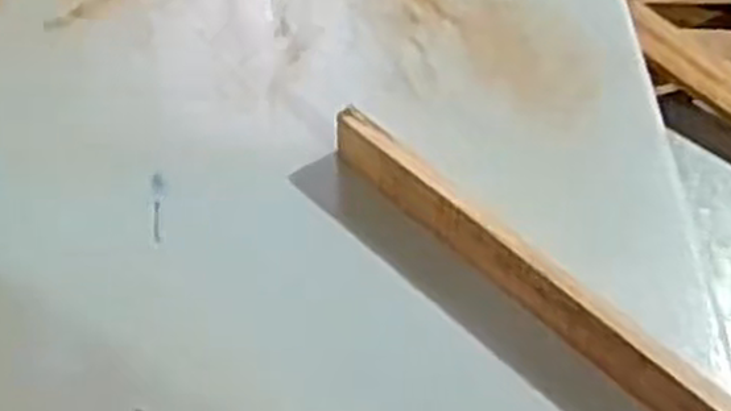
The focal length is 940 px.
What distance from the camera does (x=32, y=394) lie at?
1.975ft

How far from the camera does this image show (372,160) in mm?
713

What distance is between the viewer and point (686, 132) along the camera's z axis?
3.715 feet

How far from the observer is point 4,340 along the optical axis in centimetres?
61.7

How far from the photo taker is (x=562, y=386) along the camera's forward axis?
67.1cm

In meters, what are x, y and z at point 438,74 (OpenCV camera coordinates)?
(0.056, -0.105, 0.806)

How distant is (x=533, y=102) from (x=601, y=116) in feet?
0.18

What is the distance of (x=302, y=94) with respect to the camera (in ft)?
2.58

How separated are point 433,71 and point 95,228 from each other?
1.014 ft

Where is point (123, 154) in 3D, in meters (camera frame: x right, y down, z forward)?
(-0.192, -0.040, 0.731)

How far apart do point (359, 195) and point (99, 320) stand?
0.22 m

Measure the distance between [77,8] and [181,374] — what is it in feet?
1.25

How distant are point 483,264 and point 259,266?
0.16 m

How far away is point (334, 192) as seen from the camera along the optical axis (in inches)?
29.13

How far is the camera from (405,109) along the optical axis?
77.9 cm

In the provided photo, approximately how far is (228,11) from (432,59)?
0.18 metres

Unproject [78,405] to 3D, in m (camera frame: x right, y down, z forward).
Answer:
(-0.193, 0.134, 0.603)

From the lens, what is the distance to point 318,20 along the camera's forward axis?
832mm
